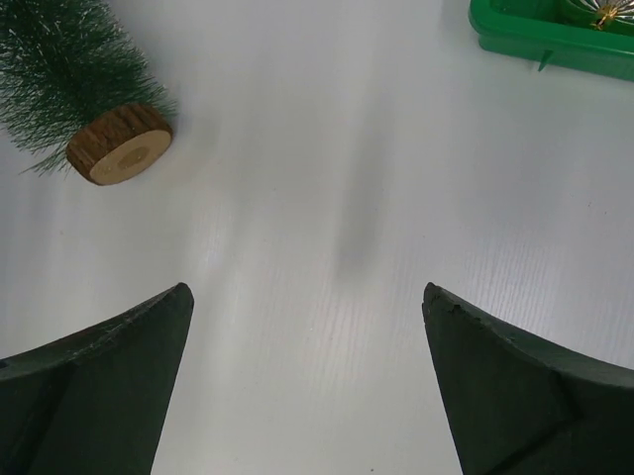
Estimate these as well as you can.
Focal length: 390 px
What's the distance from the claw tips to the green tray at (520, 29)?
Options: 11.9 cm | 22.8 cm
22.8 cm
